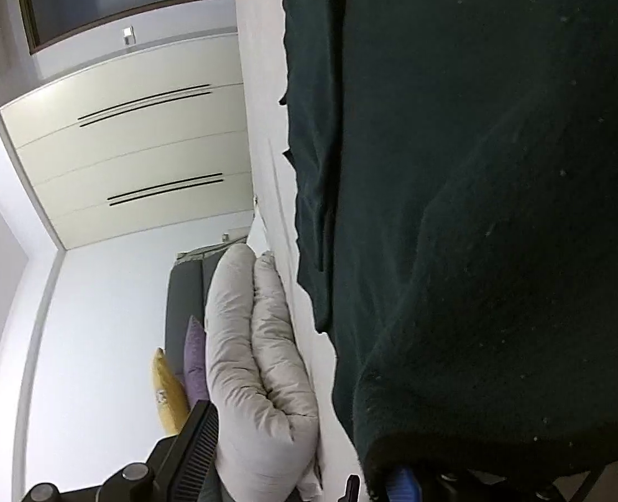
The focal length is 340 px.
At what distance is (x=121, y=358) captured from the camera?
2.06 meters

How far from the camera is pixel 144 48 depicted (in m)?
2.19

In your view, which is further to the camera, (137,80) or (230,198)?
(230,198)

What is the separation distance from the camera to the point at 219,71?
245.3 cm

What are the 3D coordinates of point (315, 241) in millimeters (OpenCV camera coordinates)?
(9, -13, 455)

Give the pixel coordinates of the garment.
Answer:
[539, 211]

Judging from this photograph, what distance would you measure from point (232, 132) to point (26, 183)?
198.7cm

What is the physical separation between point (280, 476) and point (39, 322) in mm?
2540

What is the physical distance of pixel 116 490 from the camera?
5.5 cm

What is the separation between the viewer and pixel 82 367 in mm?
1962

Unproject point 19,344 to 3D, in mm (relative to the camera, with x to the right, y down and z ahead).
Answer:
(-2330, 628, 1929)

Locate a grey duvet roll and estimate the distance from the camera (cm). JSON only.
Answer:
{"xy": [256, 377], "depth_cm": 97.9}

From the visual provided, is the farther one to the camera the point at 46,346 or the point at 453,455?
the point at 46,346

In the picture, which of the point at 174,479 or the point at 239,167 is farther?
the point at 239,167

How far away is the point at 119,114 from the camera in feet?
7.75

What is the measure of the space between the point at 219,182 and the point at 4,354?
98.40 inches

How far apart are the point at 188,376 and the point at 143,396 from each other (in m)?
1.04

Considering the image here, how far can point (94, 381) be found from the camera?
1.89 meters

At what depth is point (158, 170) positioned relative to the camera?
283.8cm
